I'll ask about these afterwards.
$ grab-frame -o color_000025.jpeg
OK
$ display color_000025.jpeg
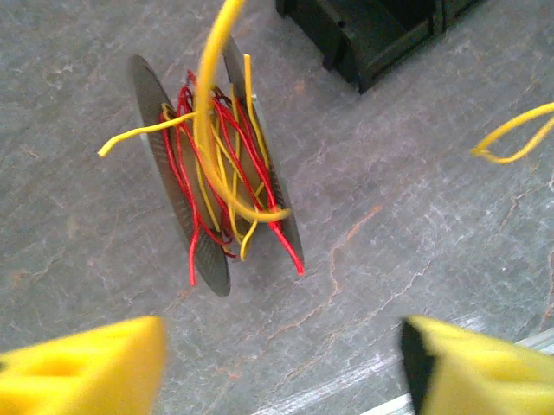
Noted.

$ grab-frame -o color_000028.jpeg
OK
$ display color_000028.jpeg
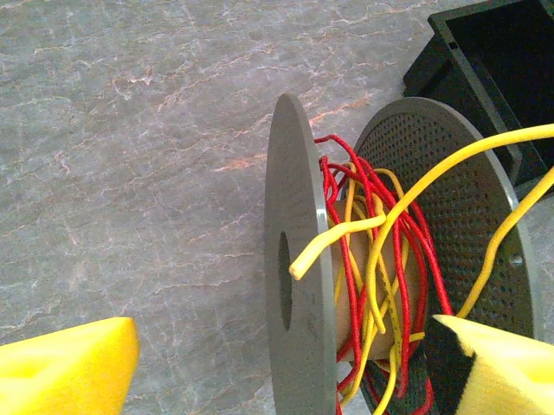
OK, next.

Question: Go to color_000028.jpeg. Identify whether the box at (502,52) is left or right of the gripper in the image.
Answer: right

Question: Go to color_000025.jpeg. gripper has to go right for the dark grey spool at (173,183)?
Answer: nope

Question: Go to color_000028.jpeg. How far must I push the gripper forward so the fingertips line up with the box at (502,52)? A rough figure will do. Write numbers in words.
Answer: thirteen inches

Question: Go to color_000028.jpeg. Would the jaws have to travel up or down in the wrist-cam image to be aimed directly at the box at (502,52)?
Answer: up

